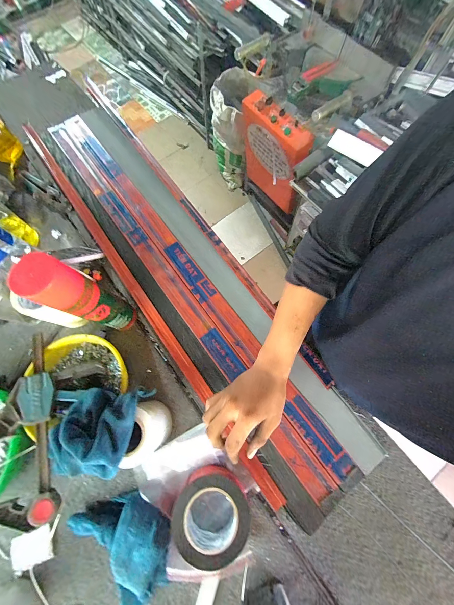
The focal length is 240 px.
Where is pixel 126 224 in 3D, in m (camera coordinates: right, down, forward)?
(-0.248, -0.193, 0.585)

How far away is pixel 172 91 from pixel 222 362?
2.476m

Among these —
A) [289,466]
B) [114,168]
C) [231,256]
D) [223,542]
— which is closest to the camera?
[223,542]

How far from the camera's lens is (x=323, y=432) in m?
0.434

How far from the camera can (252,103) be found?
118.0 cm

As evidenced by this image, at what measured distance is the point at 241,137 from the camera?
1.507 m

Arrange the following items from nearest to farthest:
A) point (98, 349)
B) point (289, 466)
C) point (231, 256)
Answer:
point (289, 466) < point (98, 349) < point (231, 256)

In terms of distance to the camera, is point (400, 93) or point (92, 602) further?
point (400, 93)

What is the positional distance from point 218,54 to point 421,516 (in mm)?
2197

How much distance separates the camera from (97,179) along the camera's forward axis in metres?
0.624

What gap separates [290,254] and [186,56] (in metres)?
1.468

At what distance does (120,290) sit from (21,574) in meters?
0.521

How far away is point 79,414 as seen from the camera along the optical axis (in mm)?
378

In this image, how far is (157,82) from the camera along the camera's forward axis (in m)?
2.064

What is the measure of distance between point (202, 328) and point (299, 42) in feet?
4.767

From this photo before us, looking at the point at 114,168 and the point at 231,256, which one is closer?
the point at 231,256

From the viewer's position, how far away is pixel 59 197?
62.2 centimetres

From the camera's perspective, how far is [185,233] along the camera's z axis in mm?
577

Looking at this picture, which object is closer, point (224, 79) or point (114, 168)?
point (114, 168)

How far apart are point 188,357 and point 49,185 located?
596 millimetres

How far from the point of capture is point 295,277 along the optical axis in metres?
0.391

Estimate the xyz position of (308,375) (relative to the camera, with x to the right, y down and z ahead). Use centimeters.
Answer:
(16.1, 14.5, 47.0)

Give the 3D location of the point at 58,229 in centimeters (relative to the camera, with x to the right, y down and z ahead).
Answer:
(-43.2, -18.9, 60.8)
